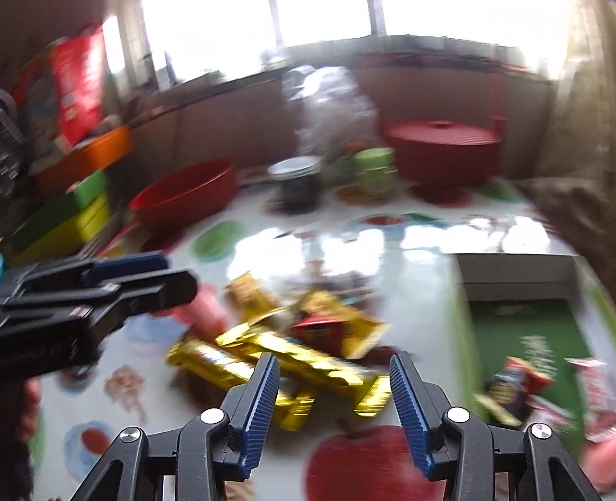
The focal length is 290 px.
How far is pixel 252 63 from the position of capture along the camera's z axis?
0.57m

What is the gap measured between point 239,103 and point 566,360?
72.7 cm

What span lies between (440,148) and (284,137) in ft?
1.21

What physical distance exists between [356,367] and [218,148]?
639 millimetres

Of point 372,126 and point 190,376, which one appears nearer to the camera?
point 190,376

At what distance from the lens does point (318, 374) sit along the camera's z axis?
175 millimetres

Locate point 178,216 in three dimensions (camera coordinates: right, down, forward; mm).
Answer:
(-214, -59, 443)

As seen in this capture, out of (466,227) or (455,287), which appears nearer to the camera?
(455,287)

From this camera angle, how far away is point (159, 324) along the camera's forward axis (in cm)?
27.5

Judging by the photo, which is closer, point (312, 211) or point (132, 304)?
point (132, 304)

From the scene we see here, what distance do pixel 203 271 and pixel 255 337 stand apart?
15.9 cm

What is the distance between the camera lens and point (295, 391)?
0.18 meters

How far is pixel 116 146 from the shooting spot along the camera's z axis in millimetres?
570

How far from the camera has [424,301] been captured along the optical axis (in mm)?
236

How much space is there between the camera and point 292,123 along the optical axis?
0.62m

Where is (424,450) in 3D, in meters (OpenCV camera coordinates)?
(0.031, 0.054, 0.060)

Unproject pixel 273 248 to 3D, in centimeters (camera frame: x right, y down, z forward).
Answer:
(-4.2, -0.3, 34.9)

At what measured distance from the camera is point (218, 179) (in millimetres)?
467

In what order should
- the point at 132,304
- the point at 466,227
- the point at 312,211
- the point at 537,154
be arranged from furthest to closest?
the point at 537,154 > the point at 312,211 > the point at 466,227 > the point at 132,304

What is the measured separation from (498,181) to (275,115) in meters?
0.49

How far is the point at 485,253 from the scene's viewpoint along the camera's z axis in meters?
0.22

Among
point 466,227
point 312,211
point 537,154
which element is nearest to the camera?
point 466,227

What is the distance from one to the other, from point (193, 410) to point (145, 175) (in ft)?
2.35
